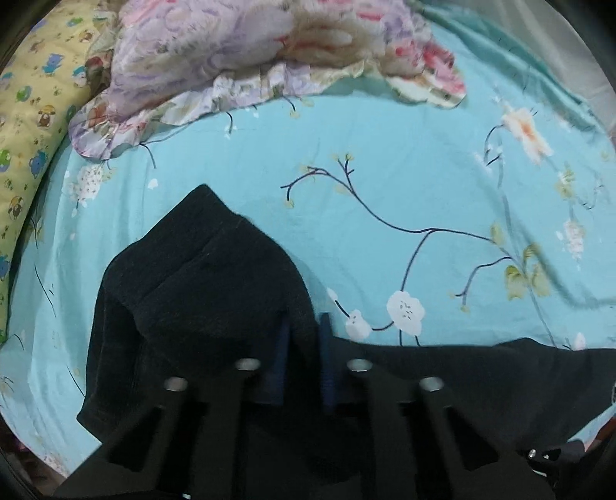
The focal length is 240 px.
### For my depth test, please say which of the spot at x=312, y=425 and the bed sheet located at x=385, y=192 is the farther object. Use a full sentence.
Between the bed sheet located at x=385, y=192 and the spot at x=312, y=425, the one that lies farther from the camera is the bed sheet located at x=385, y=192.

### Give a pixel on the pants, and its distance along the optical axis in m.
x=200, y=277, 0.133 m

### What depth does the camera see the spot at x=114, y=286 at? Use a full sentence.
The spot at x=114, y=286 has a depth from the camera of 0.127 m.

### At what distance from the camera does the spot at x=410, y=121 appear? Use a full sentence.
The spot at x=410, y=121 appears at a camera distance of 0.170 m.

